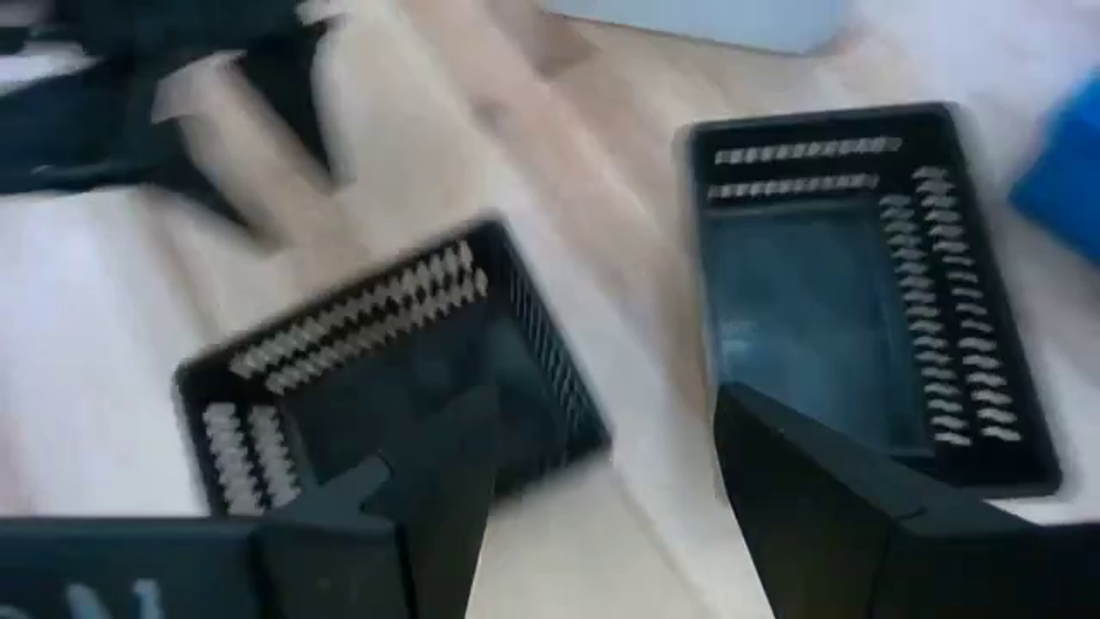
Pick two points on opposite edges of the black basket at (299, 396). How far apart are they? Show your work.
Actual span ≈ 16.5 cm
Edge pixels: (208, 494), (556, 328)
Span in the image = √((556 − 208)² + (494 − 328)²) = 386 px
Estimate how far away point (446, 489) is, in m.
0.07
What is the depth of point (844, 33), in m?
0.32
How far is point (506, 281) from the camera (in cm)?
28.4
